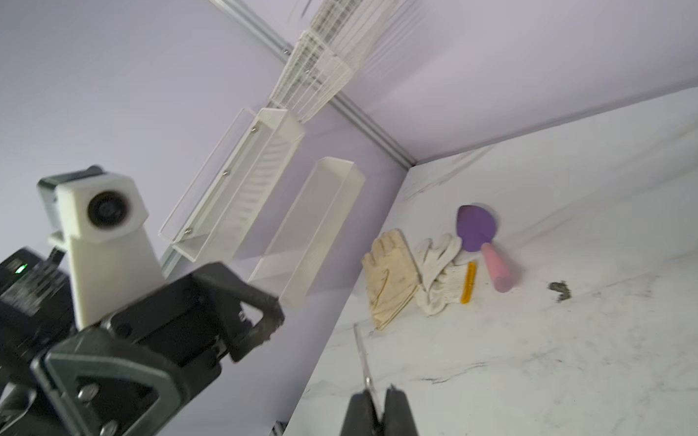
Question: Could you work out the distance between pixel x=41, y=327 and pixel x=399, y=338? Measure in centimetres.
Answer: about 48.5 centimetres

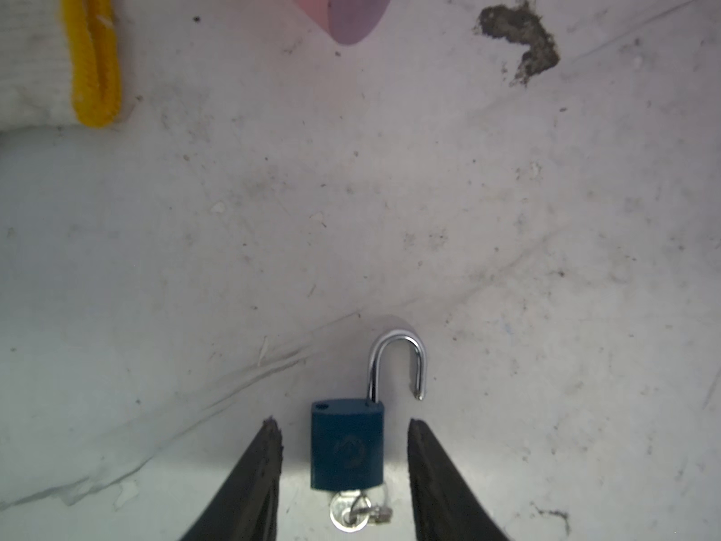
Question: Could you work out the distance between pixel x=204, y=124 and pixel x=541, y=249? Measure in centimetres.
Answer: about 12.6 centimetres

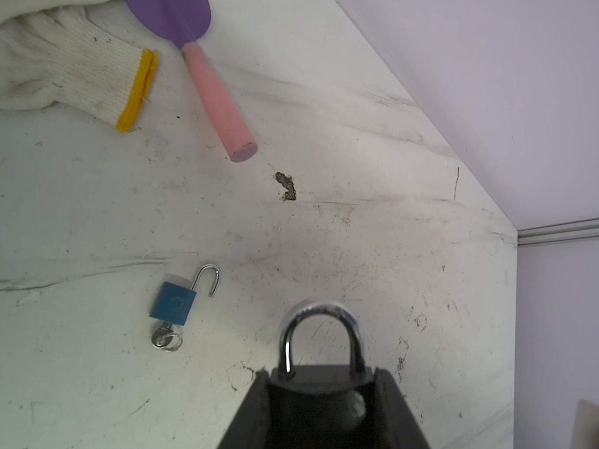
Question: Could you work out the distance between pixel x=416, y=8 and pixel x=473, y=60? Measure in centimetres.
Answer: about 11.1 centimetres

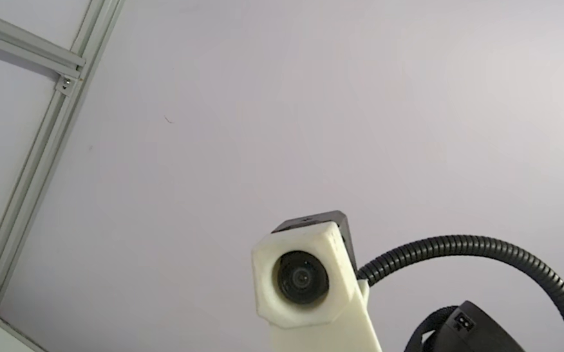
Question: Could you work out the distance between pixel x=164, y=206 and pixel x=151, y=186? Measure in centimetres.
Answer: about 3.5 centimetres

